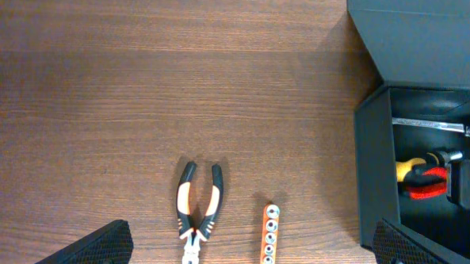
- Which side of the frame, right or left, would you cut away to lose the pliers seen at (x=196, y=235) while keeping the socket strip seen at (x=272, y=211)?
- left
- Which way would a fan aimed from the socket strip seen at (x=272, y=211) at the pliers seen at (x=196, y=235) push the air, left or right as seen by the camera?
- left
